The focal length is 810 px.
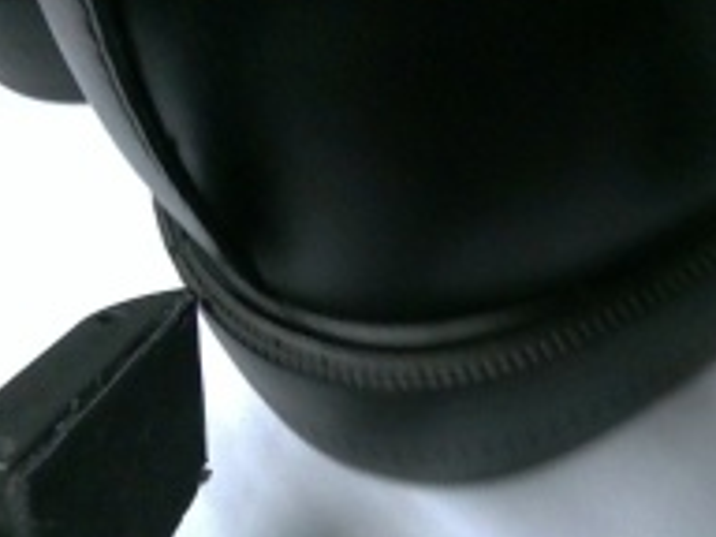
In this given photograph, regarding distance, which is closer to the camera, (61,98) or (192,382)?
(192,382)

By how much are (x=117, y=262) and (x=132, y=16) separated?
0.295 ft

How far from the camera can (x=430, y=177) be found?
0.255ft

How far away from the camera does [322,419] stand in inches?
3.78

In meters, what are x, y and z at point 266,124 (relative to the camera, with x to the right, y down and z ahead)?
(-0.008, -0.013, 0.077)

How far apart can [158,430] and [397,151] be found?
0.038 metres

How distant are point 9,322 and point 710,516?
122mm

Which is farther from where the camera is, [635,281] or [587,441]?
[587,441]

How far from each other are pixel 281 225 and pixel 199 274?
22 millimetres

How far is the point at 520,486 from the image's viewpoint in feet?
0.371

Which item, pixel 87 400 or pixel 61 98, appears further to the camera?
pixel 61 98

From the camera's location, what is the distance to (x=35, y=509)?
2.58 inches

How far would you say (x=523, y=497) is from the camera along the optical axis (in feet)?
0.368

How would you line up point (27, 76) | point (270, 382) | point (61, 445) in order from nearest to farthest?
1. point (61, 445)
2. point (270, 382)
3. point (27, 76)

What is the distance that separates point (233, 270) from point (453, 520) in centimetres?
5.3

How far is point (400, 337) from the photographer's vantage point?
0.288ft

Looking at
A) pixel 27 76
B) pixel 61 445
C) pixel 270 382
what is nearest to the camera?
pixel 61 445

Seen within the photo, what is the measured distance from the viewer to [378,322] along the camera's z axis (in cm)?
8.7

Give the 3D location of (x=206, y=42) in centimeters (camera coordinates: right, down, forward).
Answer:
(-1.3, -1.9, 7.1)

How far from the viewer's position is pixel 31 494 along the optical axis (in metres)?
0.065

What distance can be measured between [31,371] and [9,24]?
10.8 centimetres

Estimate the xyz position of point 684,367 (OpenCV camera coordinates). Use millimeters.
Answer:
(47, 14, 111)

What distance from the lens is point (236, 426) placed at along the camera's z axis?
0.131 m
